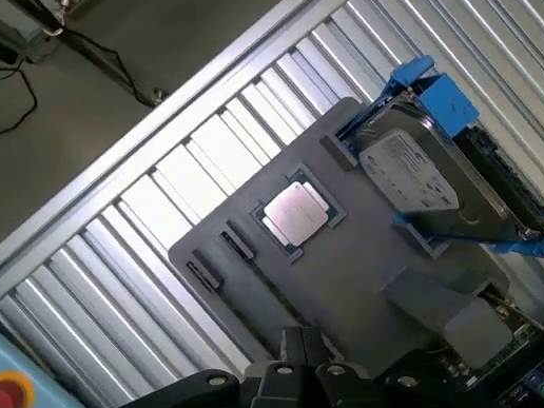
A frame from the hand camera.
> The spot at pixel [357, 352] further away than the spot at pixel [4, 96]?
no
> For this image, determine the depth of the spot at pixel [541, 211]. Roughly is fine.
about 0.20 m
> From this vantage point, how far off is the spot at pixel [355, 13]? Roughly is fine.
about 0.36 m
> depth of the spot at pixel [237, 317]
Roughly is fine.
about 0.35 m
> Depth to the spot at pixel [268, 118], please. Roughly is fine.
about 0.36 m
